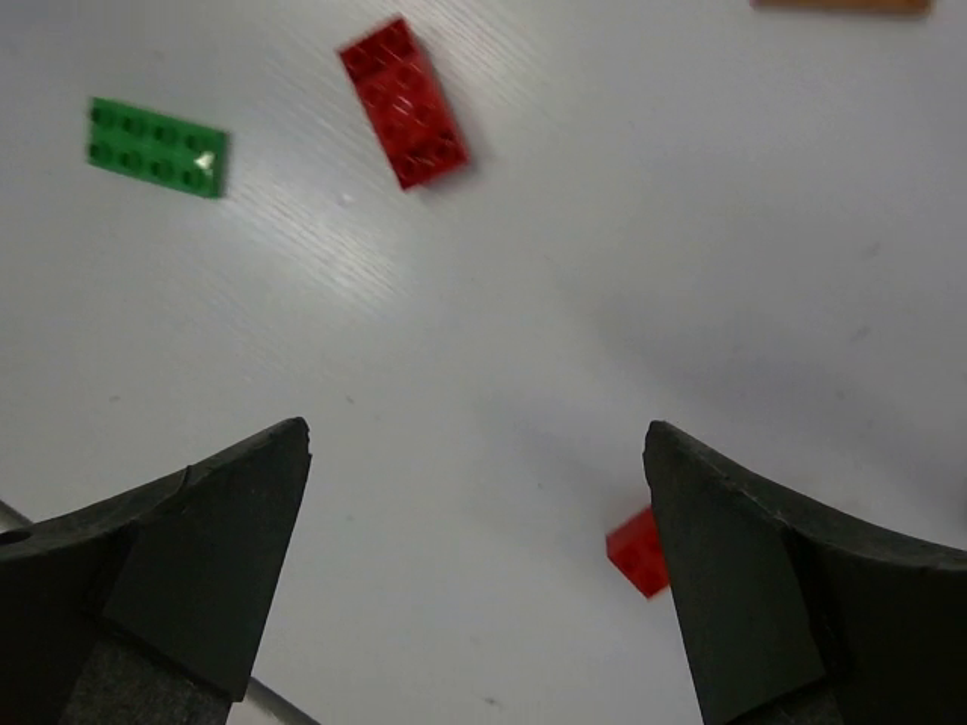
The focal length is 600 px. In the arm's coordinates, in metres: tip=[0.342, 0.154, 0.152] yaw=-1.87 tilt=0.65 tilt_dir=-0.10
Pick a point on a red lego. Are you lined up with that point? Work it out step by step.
Red lego: at (402, 101)
Going straight down, the gripper lands at: (530, 331)
Gap right in the image ~ -0.052 m
Gap up in the image ~ 0.099 m
Image right, in the arm's axes = (cos(yaw), sin(yaw)) = (cos(-1.87), sin(-1.87)) = (-0.295, -0.956)
Image up, in the arm's axes = (-sin(yaw), cos(yaw)) = (0.956, -0.295)
Move = gap right * image right + gap up * image up = -0.052 * (-0.295, -0.956) + 0.099 * (0.956, -0.295) = (0.110, 0.021) m
Target = tip + move = (0.342, 0.154) + (0.110, 0.021) = (0.452, 0.175) m
Distance to move = sqrt(0.110**2 + 0.021**2) = 0.112 m
Lined up (within 0.02 m)? 0.112 >= 0.02, so no
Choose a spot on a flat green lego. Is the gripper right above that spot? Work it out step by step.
Flat green lego: at (157, 147)
Going straight down, the gripper lands at: (530, 331)
Gap right in the image ~ -0.175 m
Gap up in the image ~ 0.085 m
Image right, in the arm's axes = (cos(yaw), sin(yaw)) = (cos(-1.87), sin(-1.87)) = (-0.295, -0.956)
Image up, in the arm's axes = (-sin(yaw), cos(yaw)) = (0.956, -0.295)
Move = gap right * image right + gap up * image up = -0.175 * (-0.295, -0.956) + 0.085 * (0.956, -0.295) = (0.133, 0.142) m
Target = tip + move = (0.342, 0.154) + (0.133, 0.142) = (0.475, 0.296) m
Distance to move = sqrt(0.133**2 + 0.142**2) = 0.195 m
Lined up (within 0.02 m)? 0.195 >= 0.02, so no
